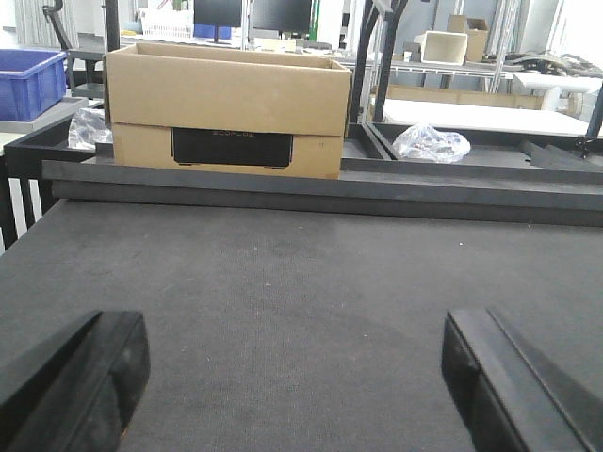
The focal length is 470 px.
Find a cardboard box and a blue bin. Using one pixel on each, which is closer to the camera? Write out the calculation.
Cardboard box: pixel (205, 108), depth: about 88.6 cm
Blue bin: pixel (32, 74), depth: about 143.9 cm
Comparison: 88.6 < 143.9
Answer: cardboard box
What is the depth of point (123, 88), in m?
0.857
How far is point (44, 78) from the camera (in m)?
1.539
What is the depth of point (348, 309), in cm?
67.2
